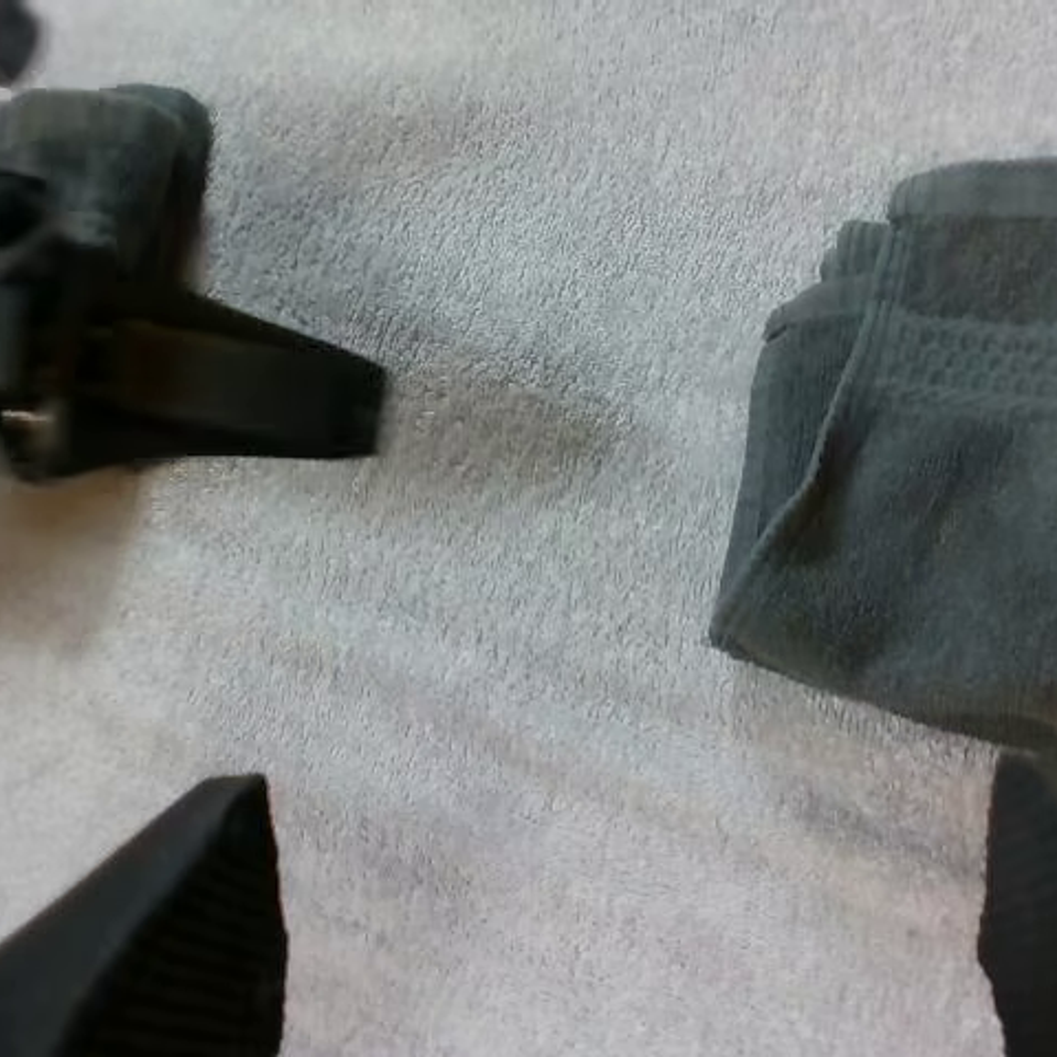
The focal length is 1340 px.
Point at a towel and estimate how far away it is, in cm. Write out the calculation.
Pixel: (1025, 507)
Edges: (976, 164), (976, 736)
Size in pixels = 736 - 164 = 572 px
Physical size ≈ 16.7 cm
Depth = focal length · physical size / size in pixels = 1340 · 16.7 / 572 = 39.1 cm
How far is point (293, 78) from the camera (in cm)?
55.8
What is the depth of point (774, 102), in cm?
45.0
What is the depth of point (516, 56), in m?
0.506
